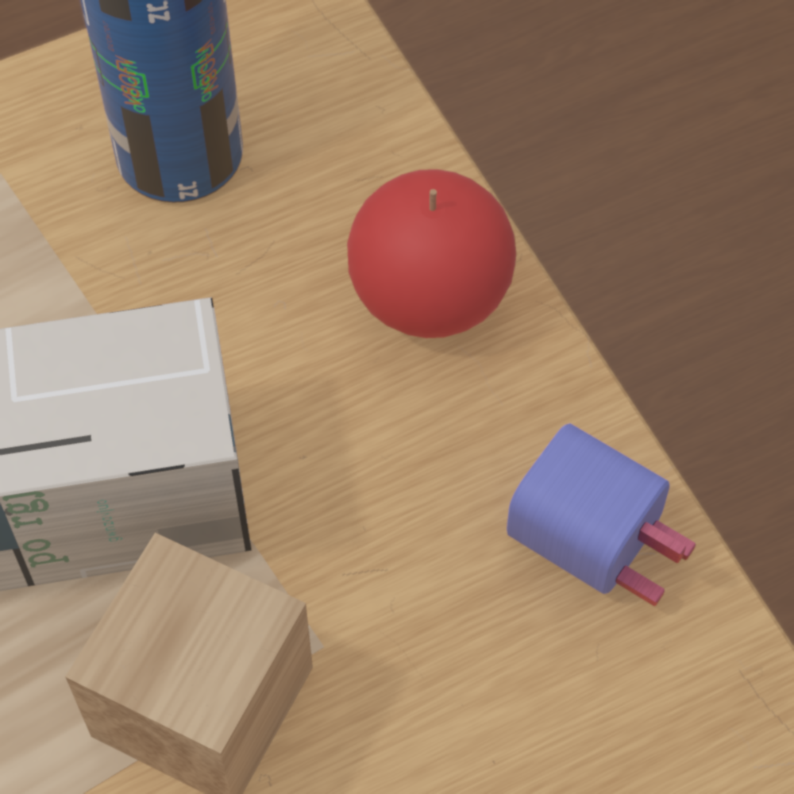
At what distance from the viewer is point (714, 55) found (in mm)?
1914

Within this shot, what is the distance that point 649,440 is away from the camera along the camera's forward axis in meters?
0.70

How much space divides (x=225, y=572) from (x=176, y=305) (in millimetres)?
98

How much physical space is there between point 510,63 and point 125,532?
1340mm

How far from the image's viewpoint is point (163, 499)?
2.068 feet

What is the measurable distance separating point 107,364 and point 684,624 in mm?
226

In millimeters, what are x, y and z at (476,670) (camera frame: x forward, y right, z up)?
(655, 28, -97)

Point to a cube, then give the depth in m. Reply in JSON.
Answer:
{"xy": [193, 668], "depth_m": 0.594}

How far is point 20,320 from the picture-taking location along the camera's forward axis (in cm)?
72.8

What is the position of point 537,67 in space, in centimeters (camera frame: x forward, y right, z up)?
(190.6, 14.6, 34.1)

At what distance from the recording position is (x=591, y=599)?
66.9 cm

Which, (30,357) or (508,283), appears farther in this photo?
(508,283)

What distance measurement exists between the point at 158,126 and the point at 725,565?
0.891 ft

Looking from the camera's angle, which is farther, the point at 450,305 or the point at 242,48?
the point at 242,48

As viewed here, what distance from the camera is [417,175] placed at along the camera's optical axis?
696 mm

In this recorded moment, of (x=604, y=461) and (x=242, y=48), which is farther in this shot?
(x=242, y=48)

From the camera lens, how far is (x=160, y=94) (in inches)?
27.23

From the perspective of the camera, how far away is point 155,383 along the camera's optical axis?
628 millimetres
